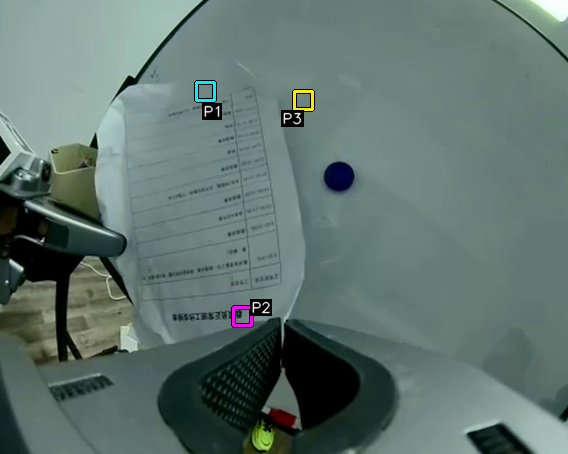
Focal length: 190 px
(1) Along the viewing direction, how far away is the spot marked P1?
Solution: 22.8 centimeters.
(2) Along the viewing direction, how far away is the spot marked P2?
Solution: 19.9 centimeters.
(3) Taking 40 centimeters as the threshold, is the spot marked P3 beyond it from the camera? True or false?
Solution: False.
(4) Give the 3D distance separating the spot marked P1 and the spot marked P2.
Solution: 29.8 centimeters.
